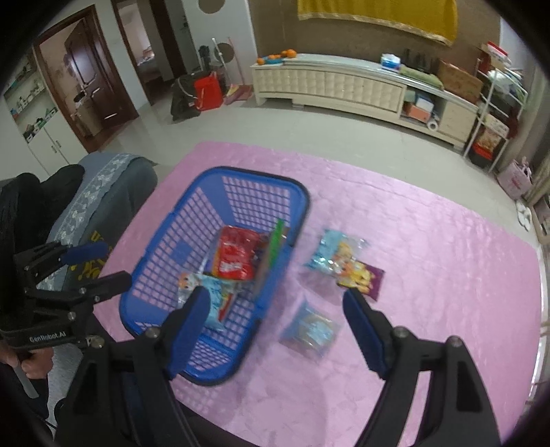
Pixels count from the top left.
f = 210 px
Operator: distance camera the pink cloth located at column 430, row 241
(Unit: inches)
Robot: around 12.5in
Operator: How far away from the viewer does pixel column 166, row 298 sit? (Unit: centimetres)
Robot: around 27.4cm
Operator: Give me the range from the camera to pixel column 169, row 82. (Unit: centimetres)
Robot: around 260.0cm
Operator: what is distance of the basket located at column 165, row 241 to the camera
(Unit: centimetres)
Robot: around 26.0cm
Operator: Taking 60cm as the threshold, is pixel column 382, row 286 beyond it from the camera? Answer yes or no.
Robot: no
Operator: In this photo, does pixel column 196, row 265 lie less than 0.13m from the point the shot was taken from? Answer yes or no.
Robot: no
